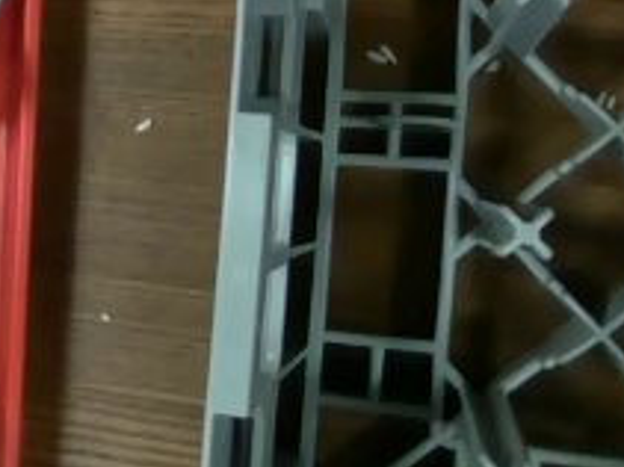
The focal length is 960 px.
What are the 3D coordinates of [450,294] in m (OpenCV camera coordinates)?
(0.038, 0.017, 0.295)

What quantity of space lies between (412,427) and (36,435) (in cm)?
12.4

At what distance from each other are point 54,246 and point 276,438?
0.332 feet

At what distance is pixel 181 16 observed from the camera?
1.017 ft

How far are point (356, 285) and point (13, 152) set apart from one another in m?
0.118

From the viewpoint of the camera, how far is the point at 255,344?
22.0 cm

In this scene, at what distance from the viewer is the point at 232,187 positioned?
0.699 ft

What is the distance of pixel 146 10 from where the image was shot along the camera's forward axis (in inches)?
12.24

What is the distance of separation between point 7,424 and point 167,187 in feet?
0.306

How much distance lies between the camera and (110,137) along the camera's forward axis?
1.031 ft

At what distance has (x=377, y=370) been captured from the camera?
30.0 centimetres

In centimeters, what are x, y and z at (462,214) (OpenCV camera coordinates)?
(4.2, -0.6, 29.9)

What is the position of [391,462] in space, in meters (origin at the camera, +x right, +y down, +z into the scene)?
(0.022, 0.068, 0.305)

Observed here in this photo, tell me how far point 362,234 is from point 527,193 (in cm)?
4.8

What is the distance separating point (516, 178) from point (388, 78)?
4.7 cm

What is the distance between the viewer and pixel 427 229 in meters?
0.304

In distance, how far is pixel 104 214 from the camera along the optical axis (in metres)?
0.316

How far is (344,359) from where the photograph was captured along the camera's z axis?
0.304 m
